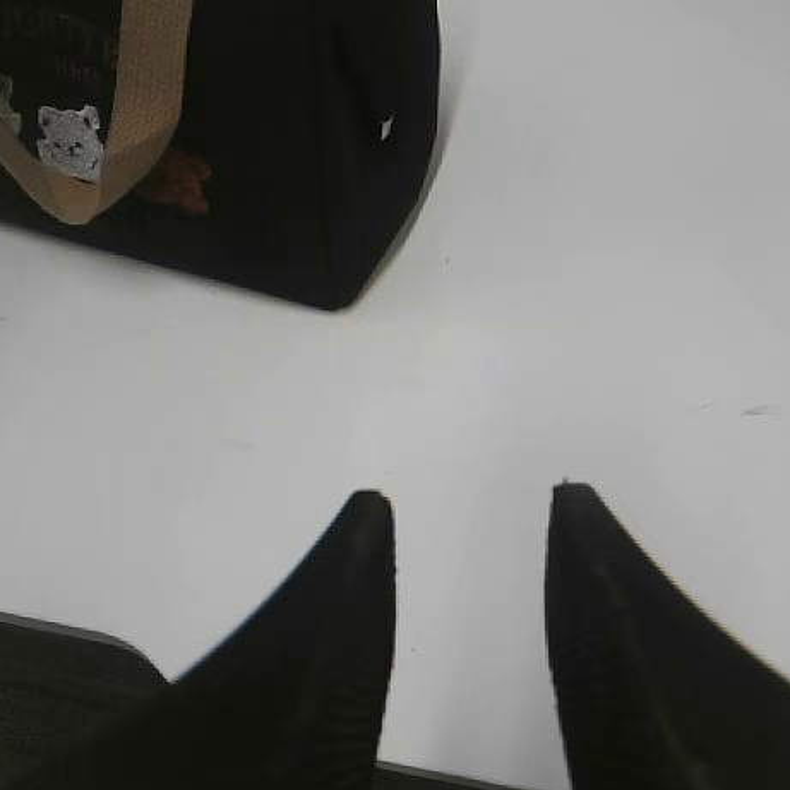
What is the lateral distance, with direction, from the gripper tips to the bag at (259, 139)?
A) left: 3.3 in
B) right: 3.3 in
A
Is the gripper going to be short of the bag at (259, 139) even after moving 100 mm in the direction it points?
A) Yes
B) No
A
